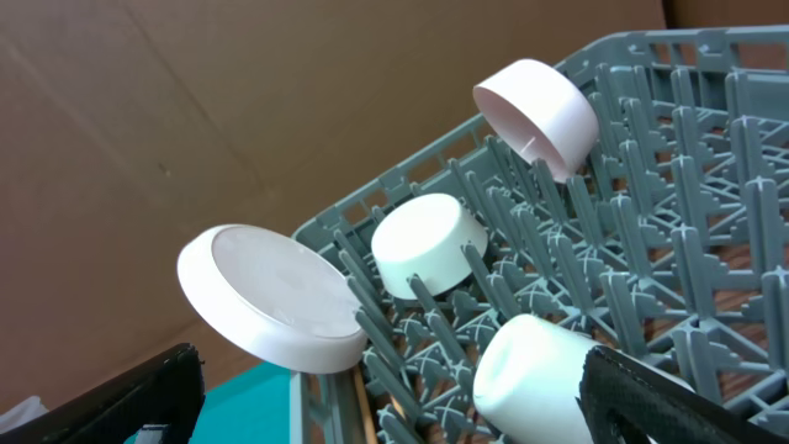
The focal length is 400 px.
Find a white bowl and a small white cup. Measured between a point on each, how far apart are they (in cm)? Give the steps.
White bowl: pixel (273, 296), depth ~ 31.9 cm
Small white cup: pixel (535, 109), depth ~ 30.6 cm
Offset across the image ~ 25.1 cm
Depth offset = 31.9 - 30.6 = 1.3 cm
Total distance = sqrt(offset across the image**2 + depth offset**2) = sqrt(25.1**2 + 1.3**2) = 25.1 cm
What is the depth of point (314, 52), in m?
0.551
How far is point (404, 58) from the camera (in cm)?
57.3
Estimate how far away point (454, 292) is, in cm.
37.3
